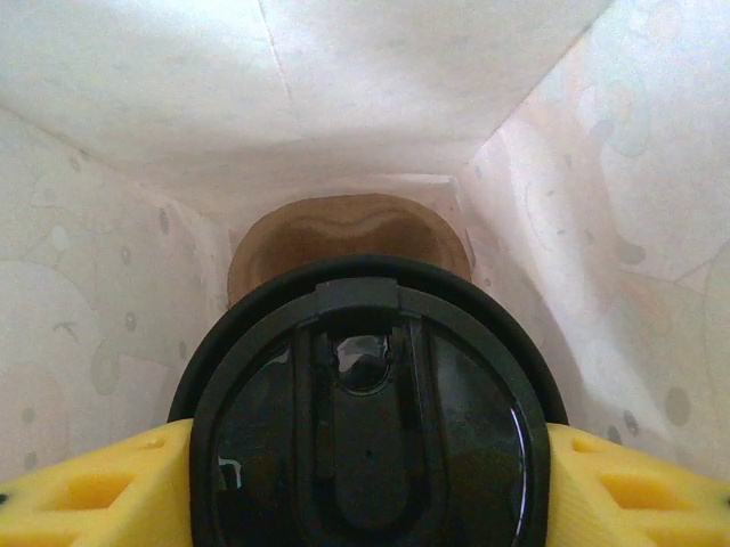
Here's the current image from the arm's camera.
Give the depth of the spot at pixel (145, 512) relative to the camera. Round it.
7 cm.
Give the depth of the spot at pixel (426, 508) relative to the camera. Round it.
8 cm.
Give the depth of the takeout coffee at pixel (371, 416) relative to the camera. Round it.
9 cm.
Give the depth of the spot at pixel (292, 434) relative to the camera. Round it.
9 cm.
